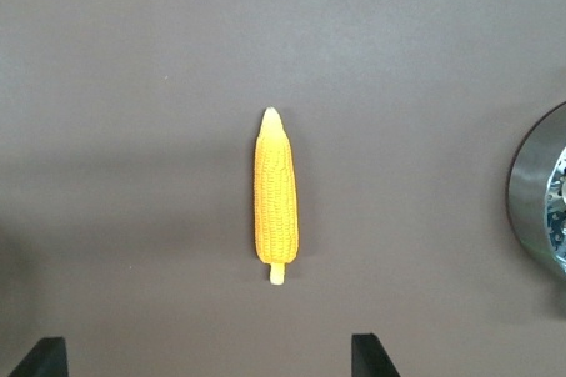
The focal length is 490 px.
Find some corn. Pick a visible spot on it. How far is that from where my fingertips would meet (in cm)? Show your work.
Where the fingertips would meet: pixel (211, 341), depth ~ 16.4 cm
Corn: pixel (274, 175), depth ~ 54.6 cm
Ahead = object depth - fingertip depth = 54.6 - 16.4 = 38.2 cm
Right of the fingertips ~ 4.6 cm
Down from the fingertips ~ -4.9 cm
Straight-line distance = sqrt(ahead**2 + right**2 + down**2) = sqrt(38.2**2 + 4.6**2 + (-4.9)**2) = 38.8 cm
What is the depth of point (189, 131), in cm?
57.8
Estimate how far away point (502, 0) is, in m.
0.538
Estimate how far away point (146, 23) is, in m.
0.559
